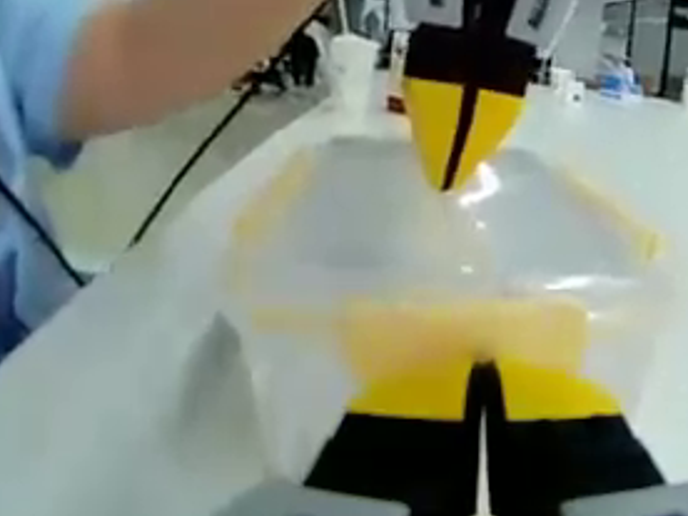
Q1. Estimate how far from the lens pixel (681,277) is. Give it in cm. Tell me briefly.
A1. Depth: 30.0 cm.

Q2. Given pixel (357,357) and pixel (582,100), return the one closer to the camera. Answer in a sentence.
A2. Pixel (357,357) is closer.

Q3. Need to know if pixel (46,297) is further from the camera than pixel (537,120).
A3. No.

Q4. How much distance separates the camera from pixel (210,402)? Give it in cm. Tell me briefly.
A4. Depth: 20.3 cm.

